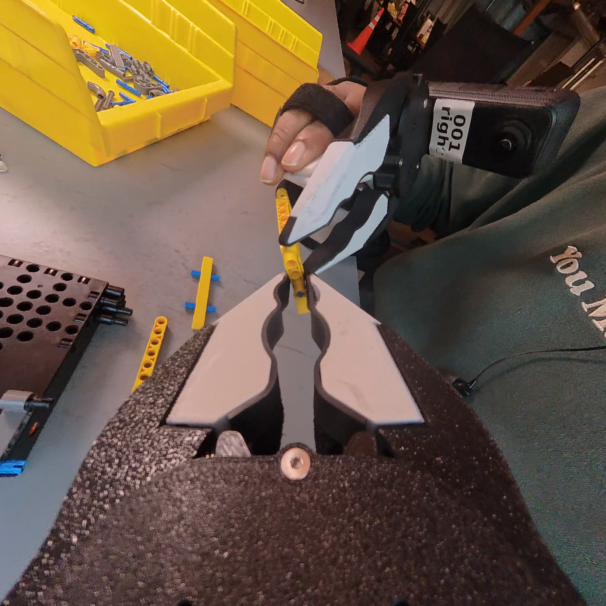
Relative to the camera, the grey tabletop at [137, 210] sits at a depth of 22.9 cm.
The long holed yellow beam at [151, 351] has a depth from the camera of 17.4 cm.
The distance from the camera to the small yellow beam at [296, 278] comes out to 14.0 cm.
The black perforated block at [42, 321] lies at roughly 13.9 cm from the camera.
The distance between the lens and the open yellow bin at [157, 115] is 23.1 cm.
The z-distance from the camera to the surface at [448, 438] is 6.1 cm.
